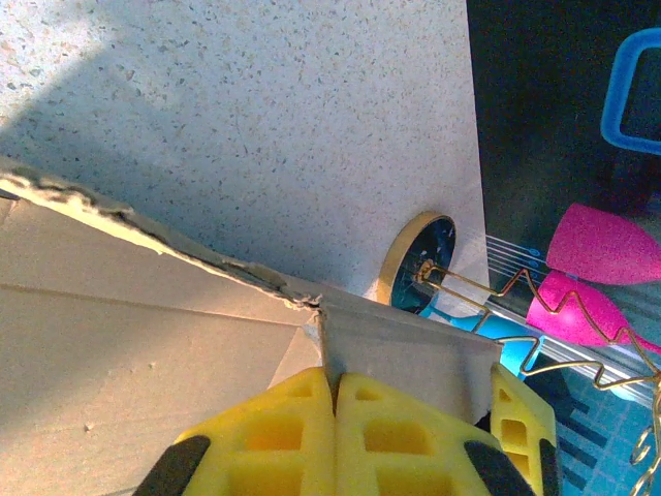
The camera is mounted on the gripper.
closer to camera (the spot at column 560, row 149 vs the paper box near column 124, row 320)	paper box near column 124, row 320
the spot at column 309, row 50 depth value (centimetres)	29
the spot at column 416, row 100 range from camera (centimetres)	41
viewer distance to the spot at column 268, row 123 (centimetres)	29
